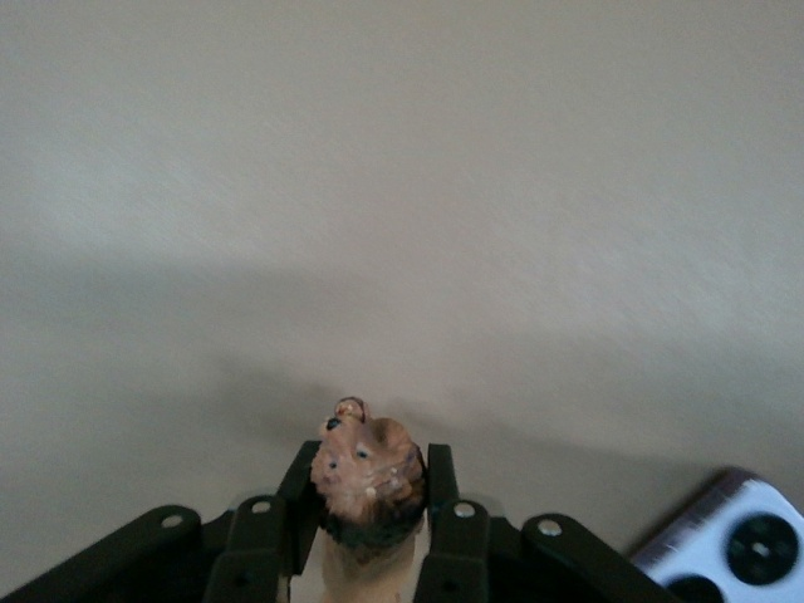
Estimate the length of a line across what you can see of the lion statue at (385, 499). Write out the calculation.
Actual size ≈ 2.7 cm
Endpoints: (323, 499), (425, 499)
Size in pixels = 425 - 323 = 102 px
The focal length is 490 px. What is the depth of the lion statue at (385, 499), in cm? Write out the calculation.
Distance = focal length × actual size / size in pixels = 490 × 2.7 / 102 = 13.0 cm
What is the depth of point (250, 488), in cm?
22.3
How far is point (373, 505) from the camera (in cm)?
12.3
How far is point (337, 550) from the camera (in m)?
0.13
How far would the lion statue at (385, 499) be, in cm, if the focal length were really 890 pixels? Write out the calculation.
Distance = focal length × actual size / size in pixels = 890 × 2.7 / 102 = 23.6 cm
